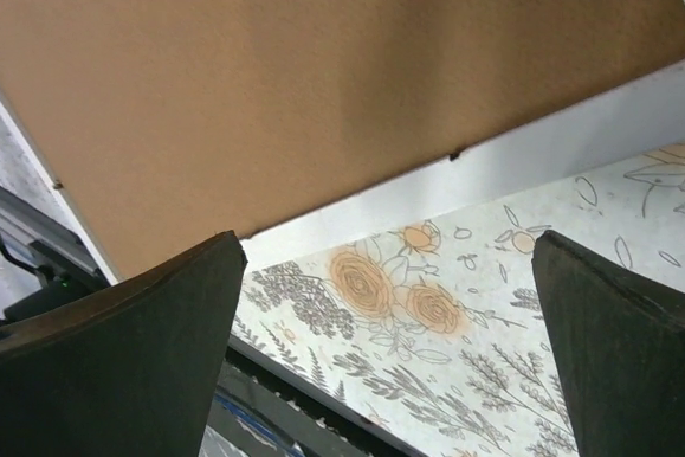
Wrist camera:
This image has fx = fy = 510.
**Please estimate how far the brown board near (x=253, y=45) lies ahead of the gripper tips along its pointing axis. (Unit: centimeters) Use a full sentence.**
Ignoring sideways offset, the brown board near (x=253, y=45) is ahead of the fingertips along the approach axis by 9.7 centimeters.

**Which side of the fingers is the brown board near (x=253, y=45) on, and how far over? (Unit: centimeters) Use a full sentence.**
The lateral offset of the brown board near (x=253, y=45) from the gripper fingertips is 5.6 centimeters to the left.

